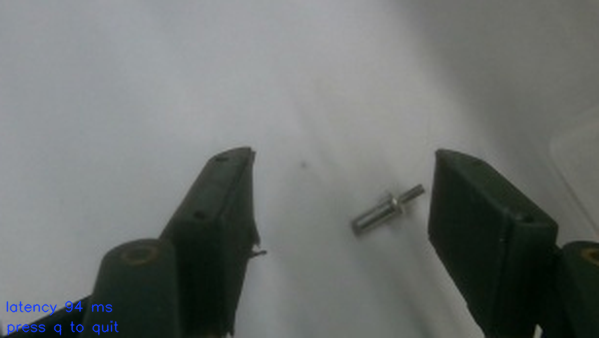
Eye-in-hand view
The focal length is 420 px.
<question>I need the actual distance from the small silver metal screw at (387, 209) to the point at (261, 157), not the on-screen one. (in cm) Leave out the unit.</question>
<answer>4.0</answer>
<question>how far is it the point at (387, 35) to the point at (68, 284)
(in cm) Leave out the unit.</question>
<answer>12.0</answer>
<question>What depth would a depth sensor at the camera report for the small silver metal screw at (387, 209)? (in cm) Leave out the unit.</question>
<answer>12.1</answer>
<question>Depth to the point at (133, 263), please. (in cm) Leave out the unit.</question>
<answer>6.3</answer>
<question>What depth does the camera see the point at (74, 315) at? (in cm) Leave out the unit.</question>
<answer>6.3</answer>
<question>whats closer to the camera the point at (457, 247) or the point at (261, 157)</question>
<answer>point at (457, 247)</answer>
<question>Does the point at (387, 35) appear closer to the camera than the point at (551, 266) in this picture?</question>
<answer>no</answer>
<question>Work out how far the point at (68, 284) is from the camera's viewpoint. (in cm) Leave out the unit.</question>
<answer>12.0</answer>
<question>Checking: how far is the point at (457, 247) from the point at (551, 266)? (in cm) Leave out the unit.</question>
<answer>1.9</answer>
